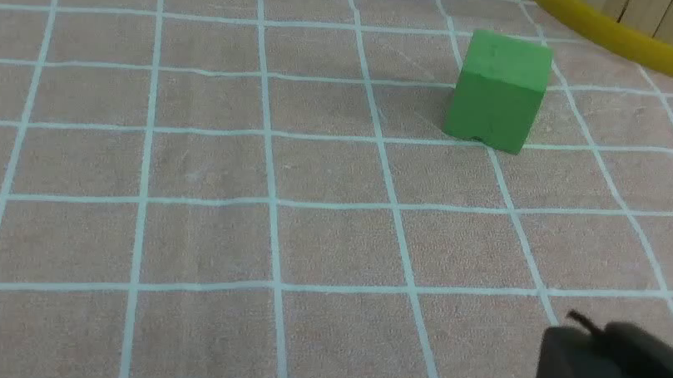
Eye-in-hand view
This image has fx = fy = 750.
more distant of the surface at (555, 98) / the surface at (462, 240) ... the surface at (555, 98)
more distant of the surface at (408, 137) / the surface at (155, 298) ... the surface at (408, 137)
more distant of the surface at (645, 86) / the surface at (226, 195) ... the surface at (645, 86)
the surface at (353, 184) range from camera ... 30cm
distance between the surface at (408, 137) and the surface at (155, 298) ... 14cm
